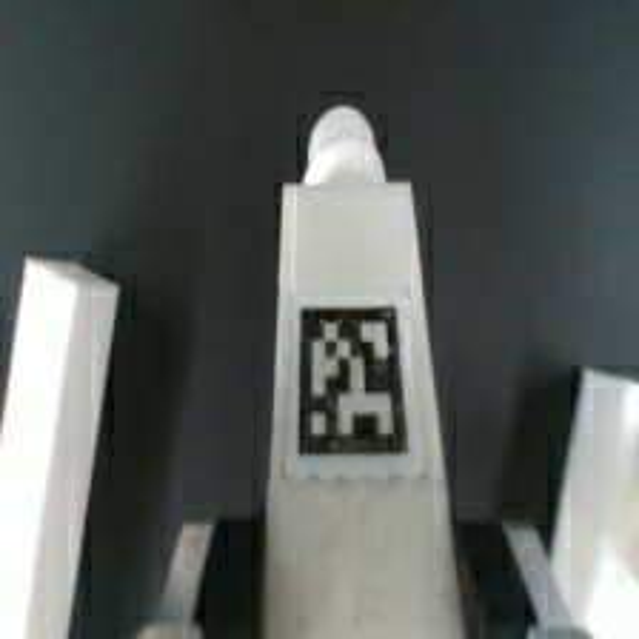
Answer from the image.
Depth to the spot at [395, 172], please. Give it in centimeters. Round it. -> about 19 cm
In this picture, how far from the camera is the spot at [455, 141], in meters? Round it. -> about 0.19 m
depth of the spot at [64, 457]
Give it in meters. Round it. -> about 0.17 m
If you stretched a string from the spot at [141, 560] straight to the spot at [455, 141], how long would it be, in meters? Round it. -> about 0.17 m
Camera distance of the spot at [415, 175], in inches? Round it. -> about 7 in
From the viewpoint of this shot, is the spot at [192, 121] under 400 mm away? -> yes
